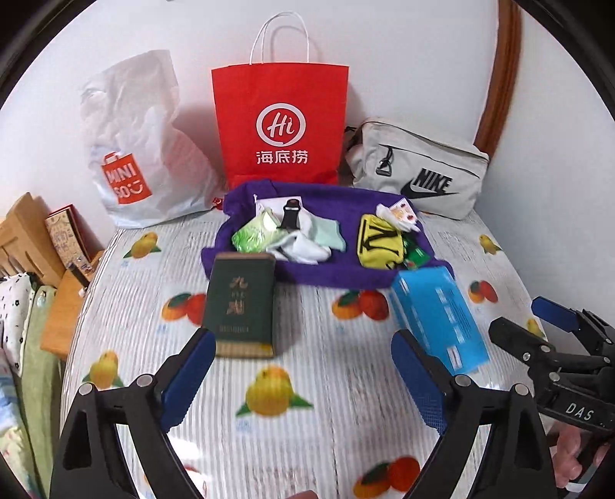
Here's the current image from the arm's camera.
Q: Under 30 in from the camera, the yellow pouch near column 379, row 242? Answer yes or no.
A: Yes
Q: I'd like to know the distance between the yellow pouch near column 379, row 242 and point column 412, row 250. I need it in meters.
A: 0.064
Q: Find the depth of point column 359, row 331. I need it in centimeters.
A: 30.0
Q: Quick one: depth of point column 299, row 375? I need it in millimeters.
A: 258
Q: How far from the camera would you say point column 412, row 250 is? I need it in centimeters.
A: 36.7
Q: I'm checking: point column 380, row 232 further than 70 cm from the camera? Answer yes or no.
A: No
